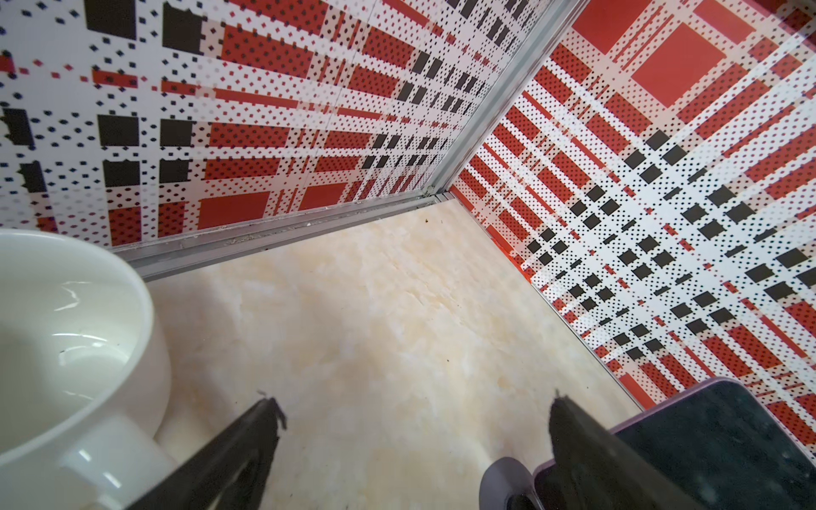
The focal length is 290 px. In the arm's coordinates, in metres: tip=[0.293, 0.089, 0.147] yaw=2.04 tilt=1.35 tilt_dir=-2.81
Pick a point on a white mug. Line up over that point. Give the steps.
White mug: at (83, 349)
Where the gripper would land: (284, 503)
Gap right in the picture: about -0.126 m
Gap up in the picture: about 0.046 m
Picture right, in the arm's axes = (cos(yaw), sin(yaw)) = (cos(2.04), sin(2.04)) = (-0.452, 0.892)
Picture up, in the arm's axes = (-sin(yaw), cos(yaw)) = (-0.892, -0.452)
Move = gap right * picture right + gap up * picture up = -0.126 * (-0.452, 0.892) + 0.046 * (-0.892, -0.452) = (0.016, -0.133) m
Target = tip + move = (0.293, 0.089) + (0.016, -0.133) = (0.309, -0.044) m
Length of the move = sqrt(0.016^2 + (-0.133)^2) = 0.134 m
Lined up before moving (within 0.02 m)? 0.134 >= 0.02, so no
